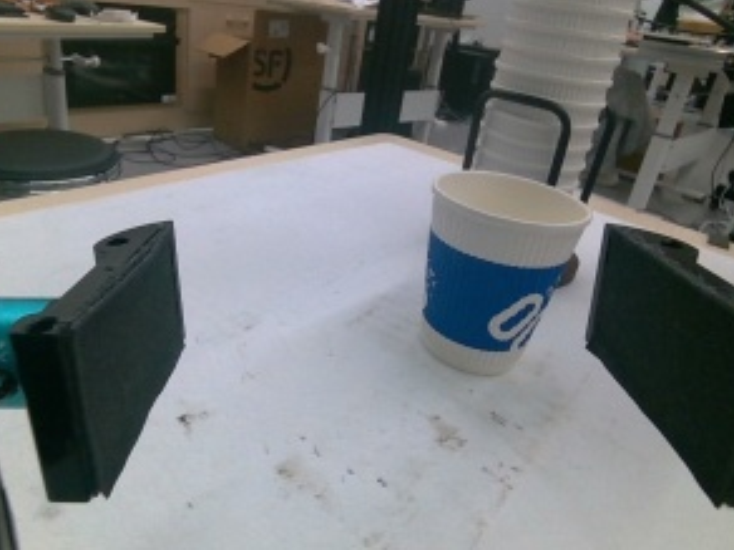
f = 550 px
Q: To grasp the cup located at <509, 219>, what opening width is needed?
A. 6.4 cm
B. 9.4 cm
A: A.
